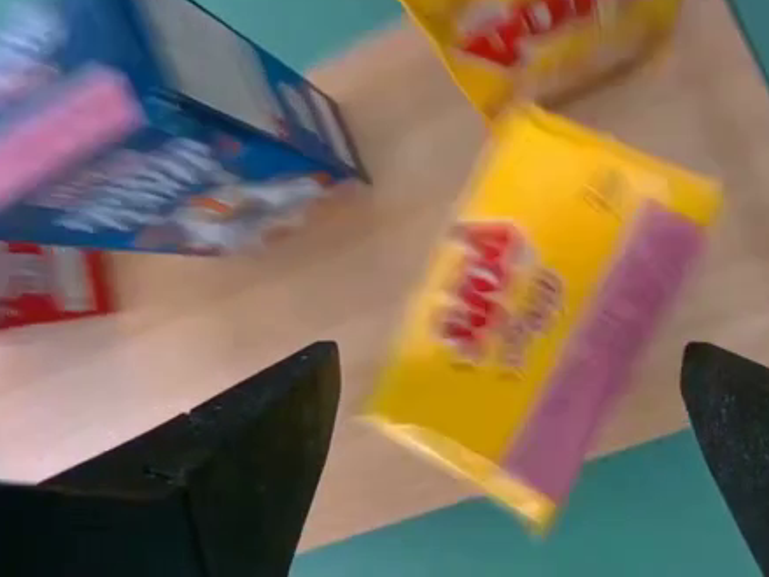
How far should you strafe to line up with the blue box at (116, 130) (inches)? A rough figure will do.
left: 3 inches
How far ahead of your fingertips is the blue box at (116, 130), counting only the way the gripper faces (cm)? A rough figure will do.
3 centimetres
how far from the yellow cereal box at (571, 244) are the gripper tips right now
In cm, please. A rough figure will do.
3 centimetres
